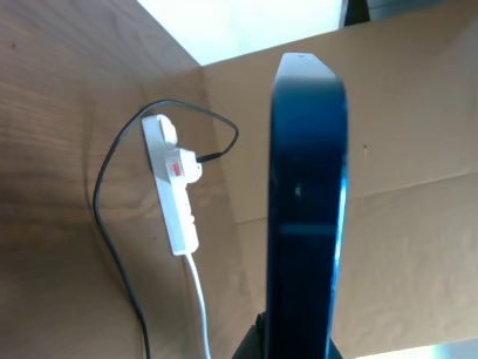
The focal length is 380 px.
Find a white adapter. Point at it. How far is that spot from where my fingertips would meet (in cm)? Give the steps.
Where the fingertips would meet: pixel (287, 346), depth ≈ 9.5 cm
White adapter: pixel (177, 169), depth ≈ 53.8 cm
Forward = object depth - fingertip depth = 53.8 - 9.5 = 44.3 cm
Right of the fingertips ≈ -16.0 cm
Down from the fingertips ≈ -9.3 cm
Total distance = sqrt(forward^2 + right^2 + down^2) = sqrt(44.3^2 + (-16.0)^2 + (-9.3)^2) = 48.0 cm
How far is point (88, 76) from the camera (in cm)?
43.0
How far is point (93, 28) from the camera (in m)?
0.462
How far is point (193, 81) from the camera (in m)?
0.882
